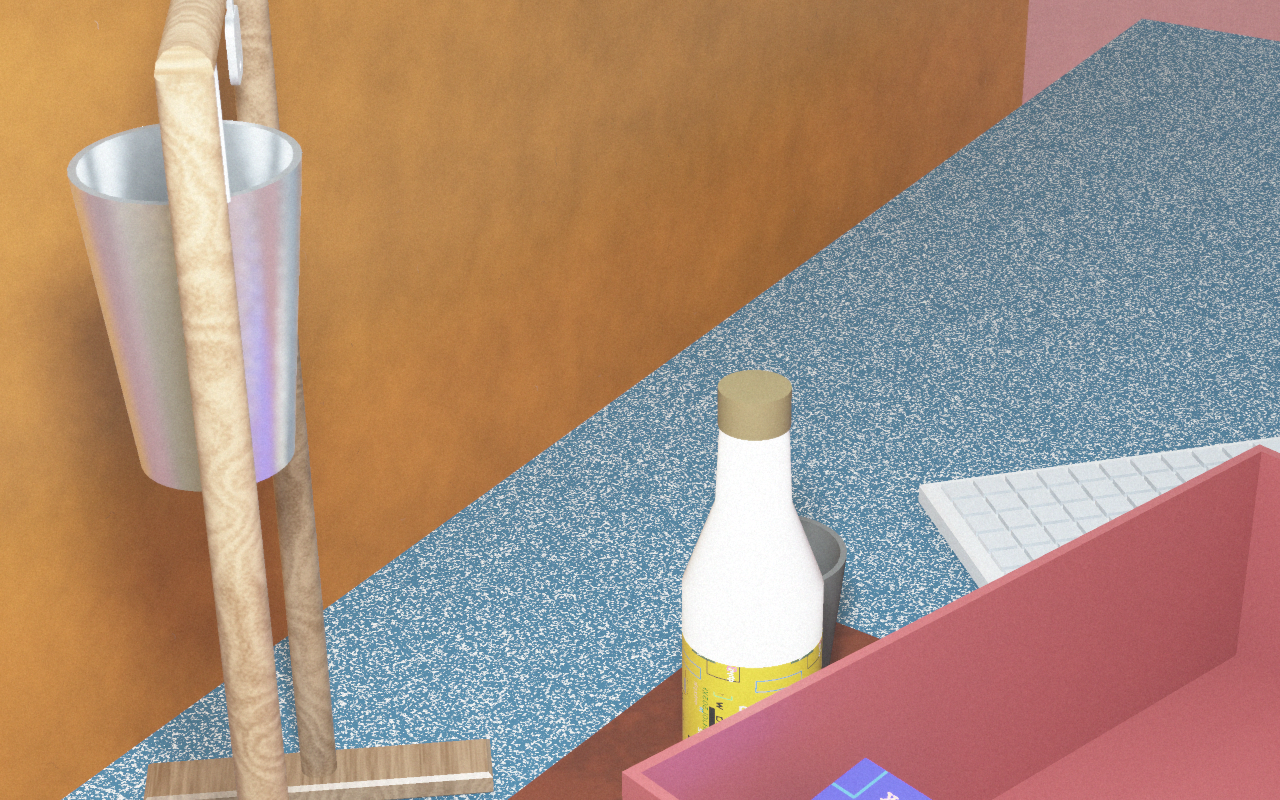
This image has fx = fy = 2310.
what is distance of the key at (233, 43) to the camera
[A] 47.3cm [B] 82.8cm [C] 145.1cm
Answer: [B]
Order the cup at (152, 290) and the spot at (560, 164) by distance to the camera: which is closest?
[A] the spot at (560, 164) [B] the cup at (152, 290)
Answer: [B]
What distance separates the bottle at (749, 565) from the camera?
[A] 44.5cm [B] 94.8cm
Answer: [B]
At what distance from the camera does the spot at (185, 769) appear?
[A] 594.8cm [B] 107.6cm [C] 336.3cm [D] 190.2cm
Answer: [B]
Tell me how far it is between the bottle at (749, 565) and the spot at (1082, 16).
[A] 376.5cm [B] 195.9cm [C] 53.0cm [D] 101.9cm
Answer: [A]
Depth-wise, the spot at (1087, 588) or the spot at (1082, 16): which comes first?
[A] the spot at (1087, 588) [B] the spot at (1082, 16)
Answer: [A]
